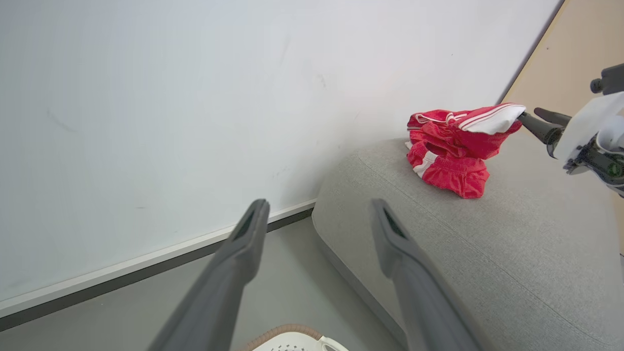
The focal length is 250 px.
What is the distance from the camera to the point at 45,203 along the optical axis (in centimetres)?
33.9

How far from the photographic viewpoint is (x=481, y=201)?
0.446m

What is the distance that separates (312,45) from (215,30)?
0.613 ft

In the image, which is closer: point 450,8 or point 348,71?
point 348,71

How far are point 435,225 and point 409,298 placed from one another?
403 mm

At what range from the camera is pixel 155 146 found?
0.399 m

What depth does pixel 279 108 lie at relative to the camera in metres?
0.515

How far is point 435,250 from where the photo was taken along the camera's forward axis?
408 millimetres

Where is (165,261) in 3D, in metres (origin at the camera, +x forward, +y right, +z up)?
(0.536, -0.326, -0.191)

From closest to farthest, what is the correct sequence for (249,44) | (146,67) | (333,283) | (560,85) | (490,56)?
(146,67), (249,44), (333,283), (490,56), (560,85)

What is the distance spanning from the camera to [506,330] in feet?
1.108

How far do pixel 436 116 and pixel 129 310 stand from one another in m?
0.745

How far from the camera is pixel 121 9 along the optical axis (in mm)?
288

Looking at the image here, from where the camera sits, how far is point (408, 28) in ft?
2.036

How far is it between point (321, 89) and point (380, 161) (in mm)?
207

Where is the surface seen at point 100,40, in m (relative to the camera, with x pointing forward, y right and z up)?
(0.291, -0.253, 0.162)

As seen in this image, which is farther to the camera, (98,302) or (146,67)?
(98,302)

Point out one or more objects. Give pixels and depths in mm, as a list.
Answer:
- red clothing (452,155): 455 mm
- grey seat (495,256): 371 mm
